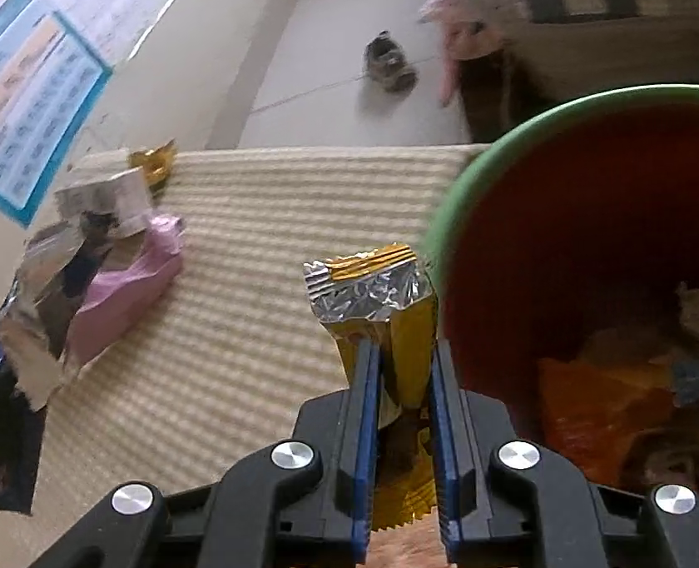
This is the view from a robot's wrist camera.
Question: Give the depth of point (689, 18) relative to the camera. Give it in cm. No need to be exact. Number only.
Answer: 30

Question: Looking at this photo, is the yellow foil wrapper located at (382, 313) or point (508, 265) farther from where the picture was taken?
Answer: point (508, 265)

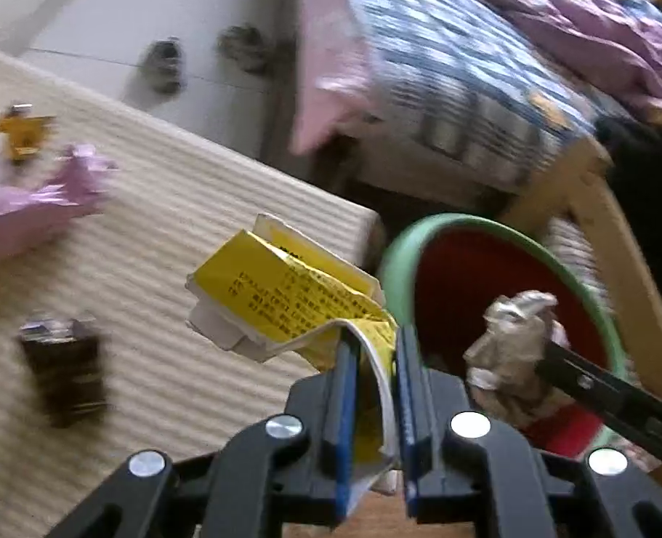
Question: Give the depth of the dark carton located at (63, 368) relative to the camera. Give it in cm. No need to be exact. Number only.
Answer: 20

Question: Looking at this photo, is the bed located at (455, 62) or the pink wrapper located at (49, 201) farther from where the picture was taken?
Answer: bed

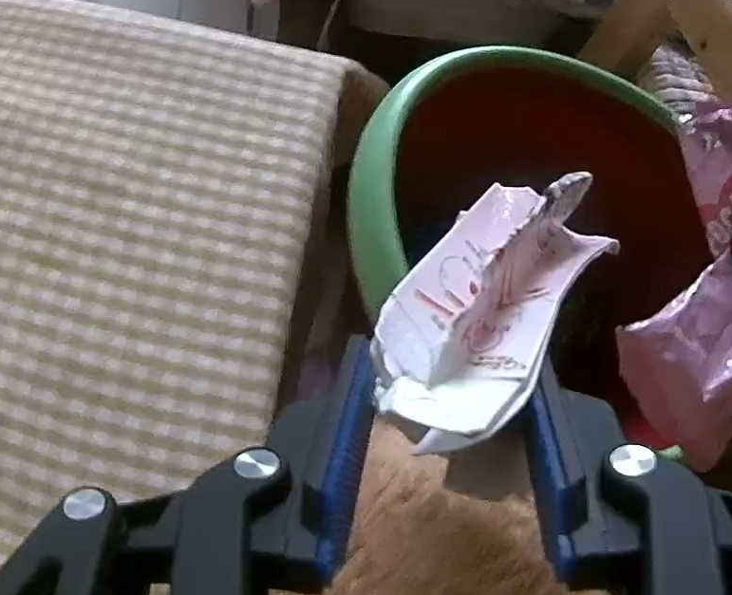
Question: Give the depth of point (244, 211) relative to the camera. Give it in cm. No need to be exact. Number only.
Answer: 26

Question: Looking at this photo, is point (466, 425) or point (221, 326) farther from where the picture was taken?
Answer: point (221, 326)

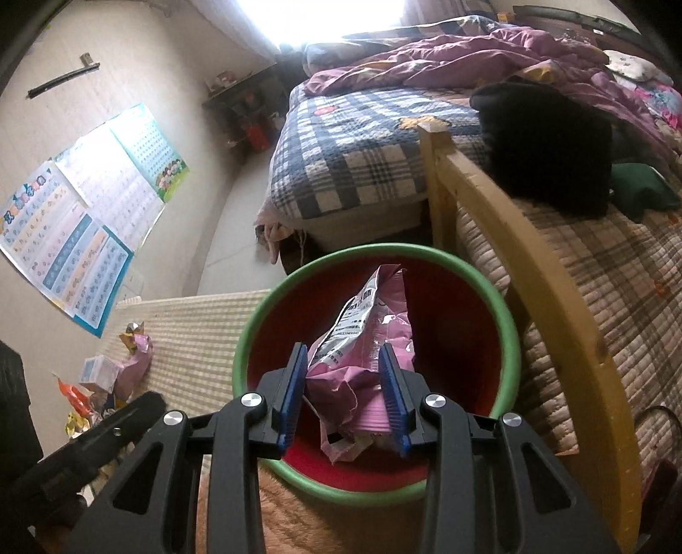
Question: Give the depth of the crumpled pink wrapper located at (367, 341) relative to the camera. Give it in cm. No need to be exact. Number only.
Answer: 14

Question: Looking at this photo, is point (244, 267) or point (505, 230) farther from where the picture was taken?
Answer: point (244, 267)

